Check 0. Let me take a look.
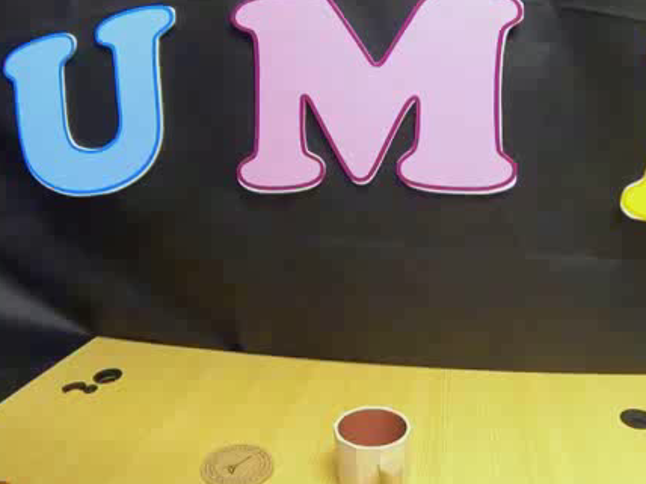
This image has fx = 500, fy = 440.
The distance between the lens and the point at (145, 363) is 0.769 m.
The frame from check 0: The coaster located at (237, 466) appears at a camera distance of 0.498 m.
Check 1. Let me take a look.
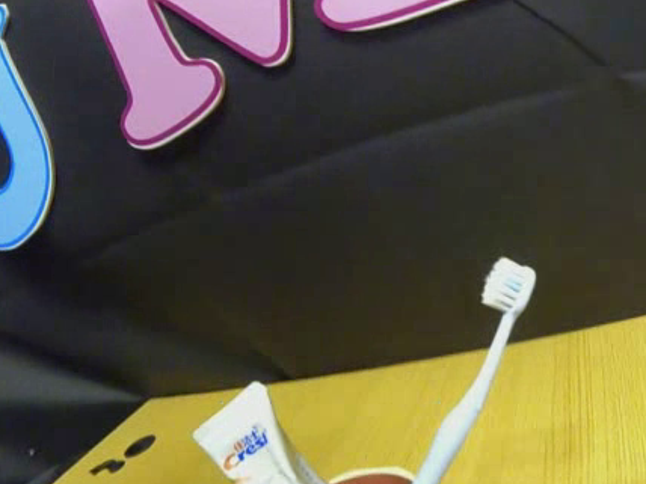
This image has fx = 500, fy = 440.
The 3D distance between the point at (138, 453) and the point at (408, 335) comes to 0.379 m.
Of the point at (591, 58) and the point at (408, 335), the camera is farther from the point at (408, 335).
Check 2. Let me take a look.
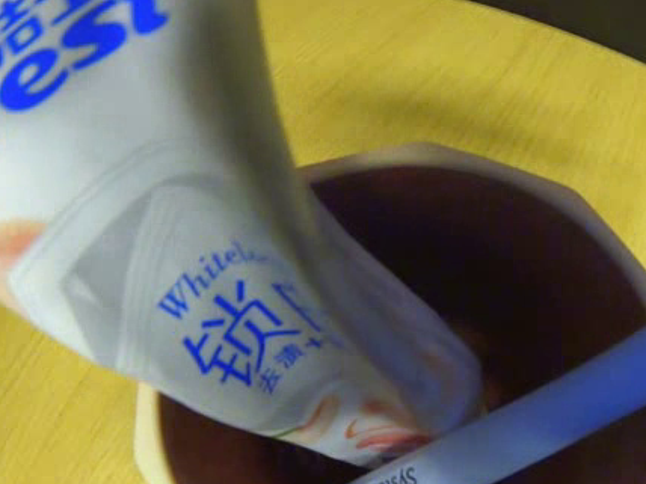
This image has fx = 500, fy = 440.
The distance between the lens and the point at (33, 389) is 0.187 m.
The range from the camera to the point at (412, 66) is 0.257 m.
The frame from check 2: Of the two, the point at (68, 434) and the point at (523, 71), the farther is the point at (523, 71).
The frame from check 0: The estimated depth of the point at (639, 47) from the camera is 0.466 m.
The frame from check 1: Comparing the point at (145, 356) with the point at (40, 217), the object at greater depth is the point at (145, 356).
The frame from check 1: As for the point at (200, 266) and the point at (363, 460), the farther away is the point at (200, 266).
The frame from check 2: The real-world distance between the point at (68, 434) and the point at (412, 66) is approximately 0.272 m.
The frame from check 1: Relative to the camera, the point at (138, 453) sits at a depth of 0.519 m.
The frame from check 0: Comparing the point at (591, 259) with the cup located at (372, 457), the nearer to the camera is the cup located at (372, 457).
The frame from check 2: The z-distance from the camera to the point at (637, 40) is 0.231 m.
